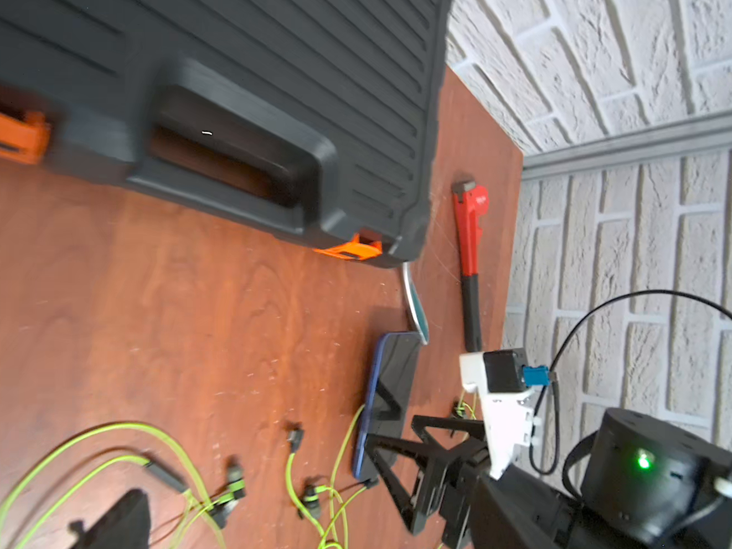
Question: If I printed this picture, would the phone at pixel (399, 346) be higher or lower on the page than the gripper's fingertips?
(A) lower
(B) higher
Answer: (B) higher

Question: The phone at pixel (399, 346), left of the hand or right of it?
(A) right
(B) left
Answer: (A) right

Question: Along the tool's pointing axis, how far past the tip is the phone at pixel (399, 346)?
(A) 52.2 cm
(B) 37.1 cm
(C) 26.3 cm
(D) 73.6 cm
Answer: (C) 26.3 cm

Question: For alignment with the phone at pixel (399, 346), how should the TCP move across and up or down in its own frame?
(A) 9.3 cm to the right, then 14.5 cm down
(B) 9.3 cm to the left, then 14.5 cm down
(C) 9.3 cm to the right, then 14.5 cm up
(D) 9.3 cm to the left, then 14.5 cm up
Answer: (A) 9.3 cm to the right, then 14.5 cm down

